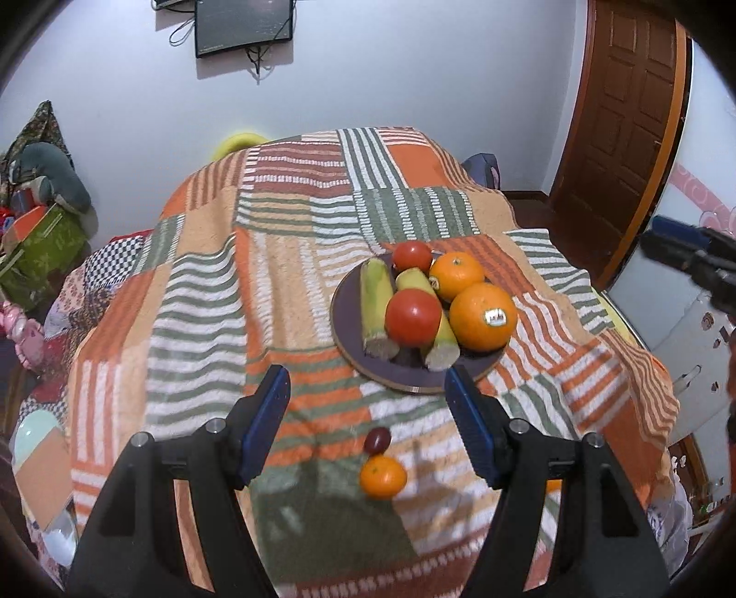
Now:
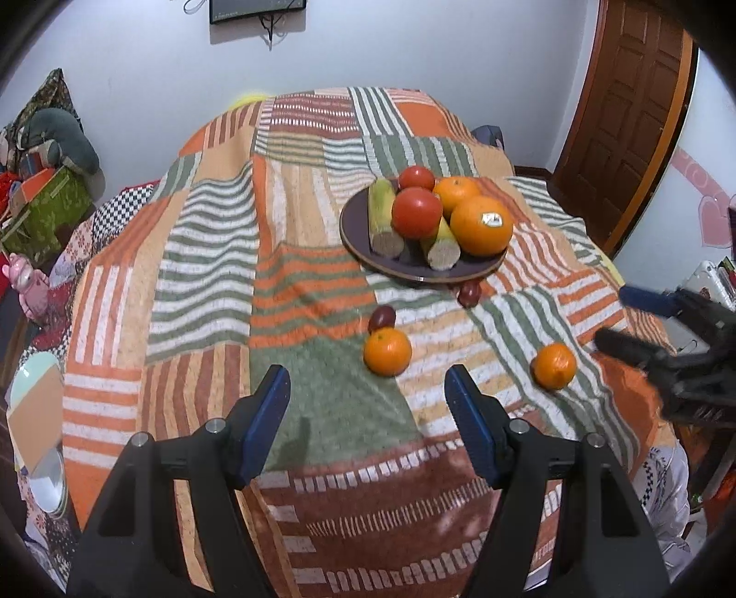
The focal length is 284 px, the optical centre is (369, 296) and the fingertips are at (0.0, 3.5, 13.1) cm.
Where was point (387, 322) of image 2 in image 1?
[382, 446]
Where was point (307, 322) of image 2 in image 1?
[301, 442]
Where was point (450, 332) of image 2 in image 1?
[447, 445]
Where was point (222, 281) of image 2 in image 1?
[210, 389]
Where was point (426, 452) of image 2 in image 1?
[419, 566]
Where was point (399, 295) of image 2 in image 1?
[394, 407]
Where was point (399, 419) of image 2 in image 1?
[394, 538]
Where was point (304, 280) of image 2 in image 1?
[295, 395]
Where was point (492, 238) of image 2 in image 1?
[495, 336]
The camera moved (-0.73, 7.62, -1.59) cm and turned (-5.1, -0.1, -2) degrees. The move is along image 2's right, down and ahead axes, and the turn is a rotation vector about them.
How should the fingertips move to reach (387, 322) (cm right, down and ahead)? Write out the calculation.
In image 1: (382, 446)
Lens distortion: too large to triangulate
Depth ≈ 21.8 cm
Right of the camera = (x - centre x) · depth / focal length = (387 - 369) · 21.8 / 284 = 1.4 cm
Down from the camera = (y - centre y) · depth / focal length = (322 - 296) · 21.8 / 284 = 2.0 cm
Offset = (right, down, depth) - fingertips = (1.4, 2.0, 21.8) - (0.0, 3.5, 13.1) = (1.4, -1.5, 8.7) cm
Between the fingers? no
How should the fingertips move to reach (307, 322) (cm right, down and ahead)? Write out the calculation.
In image 1: (301, 442)
Lens distortion: too large to triangulate
Depth ≈ 23.1 cm
Right of the camera = (x - centre x) · depth / focal length = (307 - 369) · 23.1 / 284 = -5.0 cm
Down from the camera = (y - centre y) · depth / focal length = (322 - 296) · 23.1 / 284 = 2.1 cm
Offset = (right, down, depth) - fingertips = (-5.0, 2.1, 23.1) - (0.0, 3.5, 13.1) = (-5.0, -1.4, 10.0) cm
Between the fingers? no
